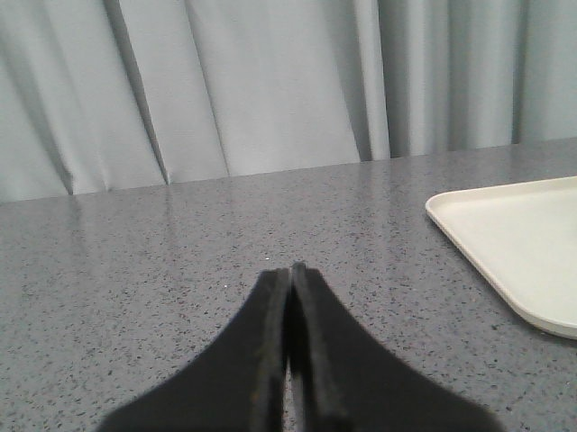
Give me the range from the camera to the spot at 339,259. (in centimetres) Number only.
35.8
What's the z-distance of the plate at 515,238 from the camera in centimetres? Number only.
35.3
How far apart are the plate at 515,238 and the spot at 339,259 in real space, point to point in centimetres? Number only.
13.9
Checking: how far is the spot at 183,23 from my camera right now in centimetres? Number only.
56.7
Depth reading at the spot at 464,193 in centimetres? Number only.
42.9
